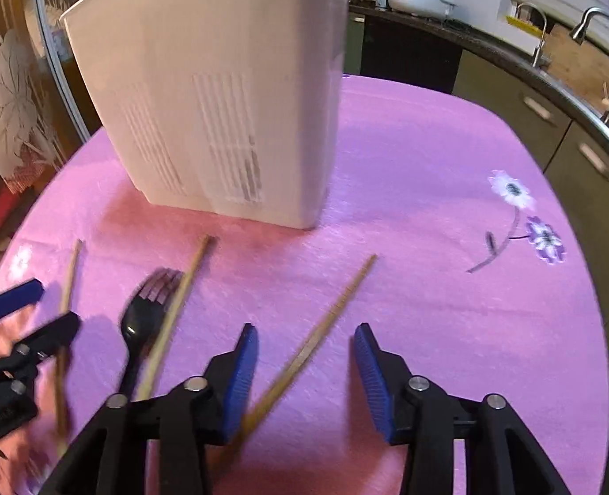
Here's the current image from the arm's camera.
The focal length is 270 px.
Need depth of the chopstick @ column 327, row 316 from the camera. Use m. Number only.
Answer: 0.132
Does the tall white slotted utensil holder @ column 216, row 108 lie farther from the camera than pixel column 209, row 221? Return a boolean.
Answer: false
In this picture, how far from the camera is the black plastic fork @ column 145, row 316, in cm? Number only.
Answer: 12.1
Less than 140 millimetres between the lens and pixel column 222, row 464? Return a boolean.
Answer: true
